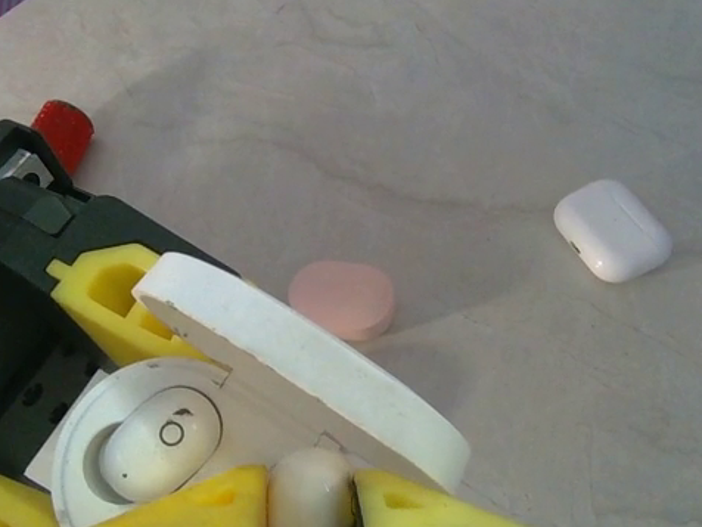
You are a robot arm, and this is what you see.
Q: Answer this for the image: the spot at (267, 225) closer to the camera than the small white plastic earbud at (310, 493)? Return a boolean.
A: false
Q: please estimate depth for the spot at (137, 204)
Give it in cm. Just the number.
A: 39.7
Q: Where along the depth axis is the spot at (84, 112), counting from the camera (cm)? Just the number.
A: 44.7
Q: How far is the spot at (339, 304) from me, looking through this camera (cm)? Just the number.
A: 31.8
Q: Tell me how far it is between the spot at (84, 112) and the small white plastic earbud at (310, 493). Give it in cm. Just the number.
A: 44.7
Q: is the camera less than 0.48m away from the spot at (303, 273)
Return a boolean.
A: true
